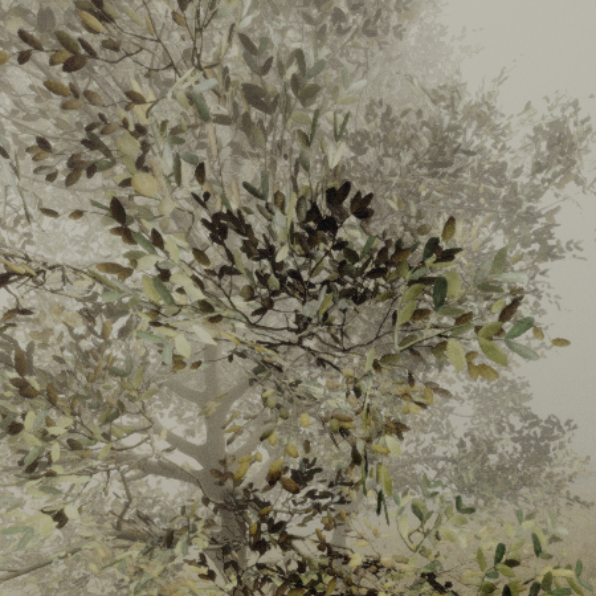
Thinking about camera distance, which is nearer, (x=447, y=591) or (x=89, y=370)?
(x=447, y=591)

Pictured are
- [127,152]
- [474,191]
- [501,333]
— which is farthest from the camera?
[474,191]

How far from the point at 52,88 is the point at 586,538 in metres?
17.1

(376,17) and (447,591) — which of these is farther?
(376,17)

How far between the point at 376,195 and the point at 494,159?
4.73 ft

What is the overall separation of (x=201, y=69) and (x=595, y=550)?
14.6m

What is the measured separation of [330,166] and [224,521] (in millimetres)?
6060

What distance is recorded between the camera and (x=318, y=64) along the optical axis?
10.7ft

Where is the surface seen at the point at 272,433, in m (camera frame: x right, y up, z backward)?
(-0.13, -0.71, -2.13)

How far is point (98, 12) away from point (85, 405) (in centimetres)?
274

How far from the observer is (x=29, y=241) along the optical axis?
5150 millimetres

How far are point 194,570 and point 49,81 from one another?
12.6 ft

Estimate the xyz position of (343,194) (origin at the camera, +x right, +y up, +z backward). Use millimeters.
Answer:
(239, 513, -2191)

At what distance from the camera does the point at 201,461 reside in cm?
720

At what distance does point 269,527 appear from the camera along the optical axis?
326 centimetres

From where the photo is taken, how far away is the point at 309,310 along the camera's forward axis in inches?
86.0

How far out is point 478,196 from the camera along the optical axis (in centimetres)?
740

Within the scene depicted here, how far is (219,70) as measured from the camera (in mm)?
3478

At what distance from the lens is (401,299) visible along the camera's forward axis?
89.5 inches

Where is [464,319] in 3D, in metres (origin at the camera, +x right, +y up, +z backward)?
(0.87, -0.12, -2.16)

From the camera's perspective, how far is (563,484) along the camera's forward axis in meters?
9.58

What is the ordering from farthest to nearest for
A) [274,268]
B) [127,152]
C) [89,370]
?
[89,370] → [127,152] → [274,268]
